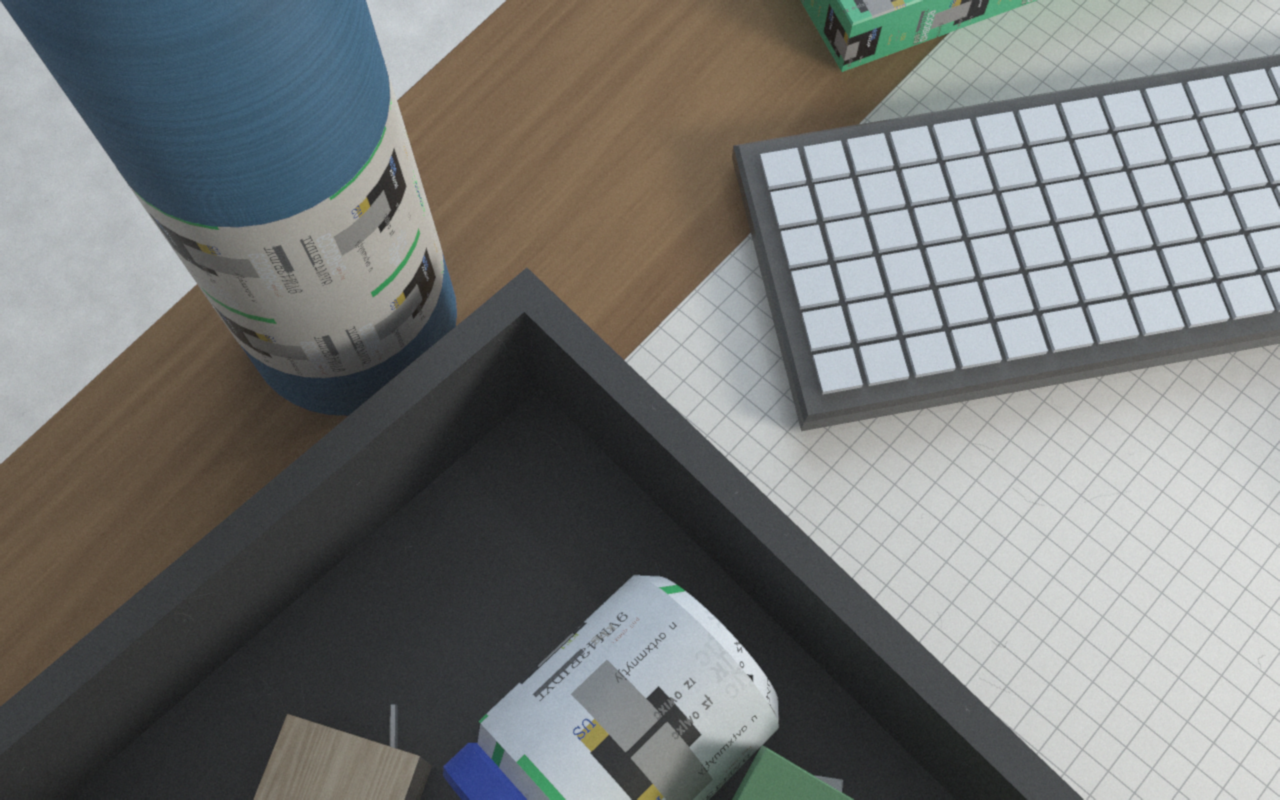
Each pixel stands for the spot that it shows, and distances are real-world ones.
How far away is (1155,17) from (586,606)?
37.6 cm

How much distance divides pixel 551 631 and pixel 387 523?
78mm

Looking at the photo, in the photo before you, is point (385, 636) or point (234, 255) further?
point (385, 636)

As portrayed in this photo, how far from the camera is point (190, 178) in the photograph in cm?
36.6

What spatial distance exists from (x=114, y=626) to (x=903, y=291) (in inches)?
12.67

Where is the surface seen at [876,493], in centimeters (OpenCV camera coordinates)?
(9.4, 3.7, 52.1)

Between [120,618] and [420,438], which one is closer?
[120,618]

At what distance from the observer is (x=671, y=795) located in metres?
0.42

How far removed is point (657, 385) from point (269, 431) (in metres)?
0.16

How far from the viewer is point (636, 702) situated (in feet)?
1.37

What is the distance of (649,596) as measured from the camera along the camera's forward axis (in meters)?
0.44

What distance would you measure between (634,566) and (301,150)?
214 mm

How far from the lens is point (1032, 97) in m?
0.57

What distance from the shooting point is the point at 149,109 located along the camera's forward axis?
336 mm

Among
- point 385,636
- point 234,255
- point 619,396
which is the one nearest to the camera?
point 234,255

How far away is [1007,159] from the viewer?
0.56 metres

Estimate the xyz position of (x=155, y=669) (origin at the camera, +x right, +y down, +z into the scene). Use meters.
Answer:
(-0.166, 0.093, 0.453)

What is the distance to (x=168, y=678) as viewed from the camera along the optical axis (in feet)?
1.53

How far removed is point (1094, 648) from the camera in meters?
0.50

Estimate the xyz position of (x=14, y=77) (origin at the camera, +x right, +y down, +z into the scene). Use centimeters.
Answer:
(-76.8, -39.6, 161.9)

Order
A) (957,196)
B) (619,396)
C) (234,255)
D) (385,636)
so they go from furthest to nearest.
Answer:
(957,196) > (385,636) > (619,396) > (234,255)

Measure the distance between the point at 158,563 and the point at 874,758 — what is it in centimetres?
28.3

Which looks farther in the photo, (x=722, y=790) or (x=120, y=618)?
(x=722, y=790)
